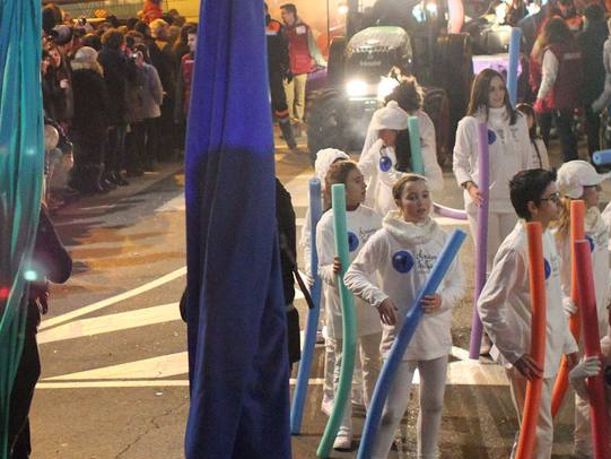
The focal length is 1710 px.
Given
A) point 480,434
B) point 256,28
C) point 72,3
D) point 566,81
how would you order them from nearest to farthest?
point 256,28 < point 480,434 < point 566,81 < point 72,3

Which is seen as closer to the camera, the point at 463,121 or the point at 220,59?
the point at 220,59

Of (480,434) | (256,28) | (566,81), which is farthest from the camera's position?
(566,81)

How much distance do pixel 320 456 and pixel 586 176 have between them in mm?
2163

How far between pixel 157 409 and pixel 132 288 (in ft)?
14.0

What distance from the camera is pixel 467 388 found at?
11.2 metres

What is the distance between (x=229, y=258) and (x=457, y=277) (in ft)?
5.72

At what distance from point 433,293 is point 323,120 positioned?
14.2 metres

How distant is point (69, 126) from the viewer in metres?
20.4

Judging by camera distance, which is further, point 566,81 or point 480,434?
point 566,81

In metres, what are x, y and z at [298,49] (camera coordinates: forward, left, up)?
(25.47, 0.10, 2.69)

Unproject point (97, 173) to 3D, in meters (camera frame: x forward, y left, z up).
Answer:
(20.93, 2.55, 0.68)

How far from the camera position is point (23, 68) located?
8204mm

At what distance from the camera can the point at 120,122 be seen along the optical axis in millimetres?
21499

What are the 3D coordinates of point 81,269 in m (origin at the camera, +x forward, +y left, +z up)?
(16.03, 2.10, -0.38)

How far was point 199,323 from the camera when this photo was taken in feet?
25.2

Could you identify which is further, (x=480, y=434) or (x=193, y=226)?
(x=480, y=434)

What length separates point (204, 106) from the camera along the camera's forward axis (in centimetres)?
759

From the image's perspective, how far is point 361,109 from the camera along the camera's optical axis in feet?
74.3

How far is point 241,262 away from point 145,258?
9.07 meters

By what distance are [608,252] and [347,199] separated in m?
1.52

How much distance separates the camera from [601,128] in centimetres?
2101

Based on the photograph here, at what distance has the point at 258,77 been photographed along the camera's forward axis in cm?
760
